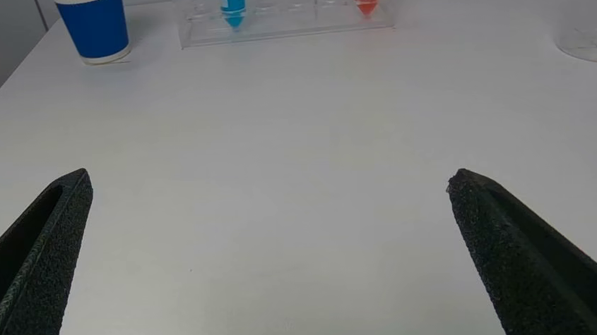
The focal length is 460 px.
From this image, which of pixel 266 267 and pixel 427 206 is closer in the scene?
pixel 266 267

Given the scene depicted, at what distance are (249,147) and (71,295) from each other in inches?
6.80

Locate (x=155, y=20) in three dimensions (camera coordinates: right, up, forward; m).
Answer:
(-0.188, 0.193, 0.588)

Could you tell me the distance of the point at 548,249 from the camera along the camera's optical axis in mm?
95

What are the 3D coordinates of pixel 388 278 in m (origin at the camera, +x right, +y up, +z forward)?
(0.050, -0.063, 0.261)

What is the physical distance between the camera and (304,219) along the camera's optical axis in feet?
0.977

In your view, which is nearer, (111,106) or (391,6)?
(111,106)

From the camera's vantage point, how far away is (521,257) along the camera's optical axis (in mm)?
95

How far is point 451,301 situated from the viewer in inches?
9.81

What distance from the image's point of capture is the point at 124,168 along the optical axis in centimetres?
34.5

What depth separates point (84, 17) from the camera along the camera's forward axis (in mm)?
460

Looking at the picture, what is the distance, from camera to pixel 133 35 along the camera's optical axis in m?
0.556

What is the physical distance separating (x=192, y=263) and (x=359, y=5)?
372mm

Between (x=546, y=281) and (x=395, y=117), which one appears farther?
(x=395, y=117)

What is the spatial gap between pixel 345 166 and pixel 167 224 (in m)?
0.133

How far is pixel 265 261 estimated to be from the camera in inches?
10.65

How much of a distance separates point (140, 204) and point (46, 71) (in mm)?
289

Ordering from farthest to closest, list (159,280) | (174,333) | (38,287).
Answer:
(159,280)
(174,333)
(38,287)

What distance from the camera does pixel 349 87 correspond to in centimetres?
42.9

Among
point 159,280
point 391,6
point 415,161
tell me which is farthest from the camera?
point 391,6

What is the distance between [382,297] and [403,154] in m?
0.130

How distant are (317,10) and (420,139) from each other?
0.808ft

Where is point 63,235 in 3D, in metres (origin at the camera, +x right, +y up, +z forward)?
(-0.052, -0.015, 0.094)
